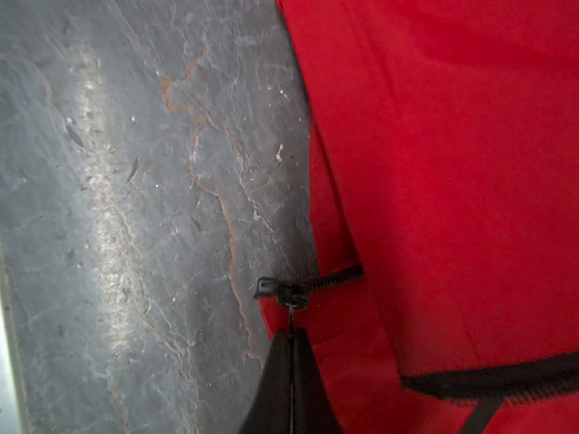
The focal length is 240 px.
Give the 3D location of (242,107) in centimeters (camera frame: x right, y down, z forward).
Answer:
(-2.3, -5.1, 11.9)

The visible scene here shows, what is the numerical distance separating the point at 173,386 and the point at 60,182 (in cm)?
10.0

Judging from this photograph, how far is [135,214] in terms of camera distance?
0.109 meters

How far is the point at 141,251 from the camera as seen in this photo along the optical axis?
0.112m

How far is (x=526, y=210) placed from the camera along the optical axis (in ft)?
0.326

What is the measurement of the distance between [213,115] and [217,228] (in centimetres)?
5.0

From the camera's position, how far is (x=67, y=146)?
0.327ft

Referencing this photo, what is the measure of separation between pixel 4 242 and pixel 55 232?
0.017 m

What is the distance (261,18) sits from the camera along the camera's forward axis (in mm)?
118

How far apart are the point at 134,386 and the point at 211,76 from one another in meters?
0.140

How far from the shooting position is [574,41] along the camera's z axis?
0.373 ft

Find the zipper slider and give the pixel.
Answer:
(286, 292)

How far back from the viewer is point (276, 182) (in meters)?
0.127

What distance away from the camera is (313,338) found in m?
0.125

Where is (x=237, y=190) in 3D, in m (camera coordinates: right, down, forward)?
(-0.026, -0.012, 0.121)
